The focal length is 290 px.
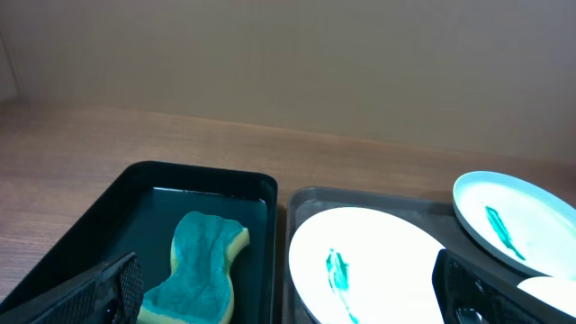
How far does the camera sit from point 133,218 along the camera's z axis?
1.090ft

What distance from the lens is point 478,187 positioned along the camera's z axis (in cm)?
44.6

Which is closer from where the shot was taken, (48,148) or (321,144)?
(48,148)

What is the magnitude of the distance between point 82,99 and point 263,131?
371 mm

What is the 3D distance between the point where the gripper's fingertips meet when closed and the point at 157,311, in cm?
17.1

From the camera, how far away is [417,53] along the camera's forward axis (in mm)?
537

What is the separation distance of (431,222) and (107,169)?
457mm

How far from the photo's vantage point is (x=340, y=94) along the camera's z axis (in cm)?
57.7

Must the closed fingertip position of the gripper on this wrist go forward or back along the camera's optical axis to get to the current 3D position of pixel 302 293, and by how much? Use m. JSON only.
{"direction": "forward", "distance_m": 0.167}

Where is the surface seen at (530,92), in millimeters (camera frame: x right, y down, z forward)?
(483, -140, 575)

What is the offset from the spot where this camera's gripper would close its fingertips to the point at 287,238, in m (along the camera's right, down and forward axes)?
(0.000, 0.051, 0.228)

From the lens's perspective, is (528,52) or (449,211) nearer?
(449,211)

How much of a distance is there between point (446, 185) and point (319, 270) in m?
0.32

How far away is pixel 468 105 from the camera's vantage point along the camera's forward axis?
1.936 ft

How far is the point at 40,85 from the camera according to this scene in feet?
1.86

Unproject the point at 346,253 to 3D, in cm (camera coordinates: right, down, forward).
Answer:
(6.6, 10.2, 32.7)

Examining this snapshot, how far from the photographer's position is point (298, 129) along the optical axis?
0.62m

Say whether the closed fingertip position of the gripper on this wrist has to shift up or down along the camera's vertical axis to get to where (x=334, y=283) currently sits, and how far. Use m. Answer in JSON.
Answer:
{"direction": "down", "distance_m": 0.086}

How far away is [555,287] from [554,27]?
0.47 metres

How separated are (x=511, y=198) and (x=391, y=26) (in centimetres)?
34.3

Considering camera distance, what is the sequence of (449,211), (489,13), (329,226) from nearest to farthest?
(329,226), (449,211), (489,13)

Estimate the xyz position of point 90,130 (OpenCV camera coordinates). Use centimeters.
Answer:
(-34.2, -5.6, 50.2)

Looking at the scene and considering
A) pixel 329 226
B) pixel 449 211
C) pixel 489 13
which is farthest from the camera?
pixel 489 13

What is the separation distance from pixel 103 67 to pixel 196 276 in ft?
1.63

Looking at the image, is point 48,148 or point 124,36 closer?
point 48,148

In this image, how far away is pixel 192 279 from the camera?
24.1 cm

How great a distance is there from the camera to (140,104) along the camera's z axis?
1.933ft
